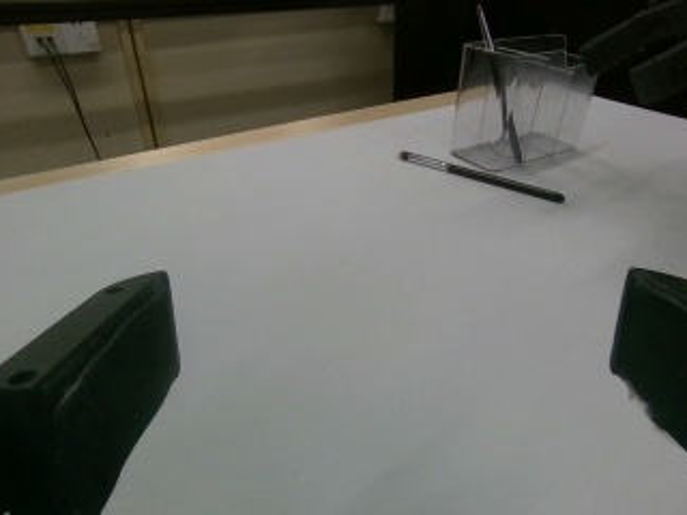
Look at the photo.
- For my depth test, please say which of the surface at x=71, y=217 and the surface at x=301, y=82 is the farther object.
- the surface at x=301, y=82
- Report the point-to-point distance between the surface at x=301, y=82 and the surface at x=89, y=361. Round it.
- approximately 174 centimeters
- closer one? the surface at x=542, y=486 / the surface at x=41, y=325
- the surface at x=542, y=486
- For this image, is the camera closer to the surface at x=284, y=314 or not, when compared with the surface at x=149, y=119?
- yes
